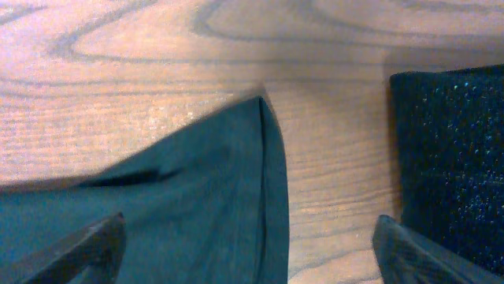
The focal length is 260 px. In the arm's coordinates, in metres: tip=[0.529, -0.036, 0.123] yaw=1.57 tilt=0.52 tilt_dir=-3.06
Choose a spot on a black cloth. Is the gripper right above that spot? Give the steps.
Black cloth: pixel (449, 102)
Going straight down, the gripper lands at: (256, 193)
Offset right in the picture ≈ 0.136 m
Offset up in the picture ≈ 0.069 m
Picture right, in the arm's axes = (cos(yaw), sin(yaw)) = (cos(1.57), sin(1.57)) = (0.001, 1.000)
Picture up, in the arm's axes = (-sin(yaw), cos(yaw)) = (-1.000, 0.001)
Move = offset right × picture right + offset up × picture up = 0.136 × (0.001, 1.000) + 0.069 × (-1.000, 0.001) = (-0.069, 0.136) m
New position = tip + move = (0.529, -0.036) + (-0.069, 0.136) = (0.460, 0.100) m
Distance to move = √((-0.069)² + 0.136²) = 0.153 m
Lined up (within 0.02 m)? 0.153 ≥ 0.02, so no
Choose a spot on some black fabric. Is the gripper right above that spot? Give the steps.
Black fabric: pixel (197, 192)
Going straight down, the gripper lands at: (256, 193)
Offset right in the picture ≈ -0.052 m
Offset up in the picture ≈ 0.001 m
Picture right, in the arm's axes = (cos(yaw), sin(yaw)) = (cos(1.57), sin(1.57)) = (0.001, 1.000)
Picture up, in the arm's axes = (-sin(yaw), cos(yaw)) = (-1.000, 0.001)
Move = offset right × picture right + offset up × picture up = -0.052 × (0.001, 1.000) + 0.001 × (-1.000, 0.001) = (-0.001, -0.052) m
New position = tip + move = (0.529, -0.036) + (-0.001, -0.052) = (0.528, -0.088) m
Distance to move = √((-0.001)² + (-0.052)²) = 0.052 m
Lined up (within 0.02 m)? 0.052 ≥ 0.02, so no
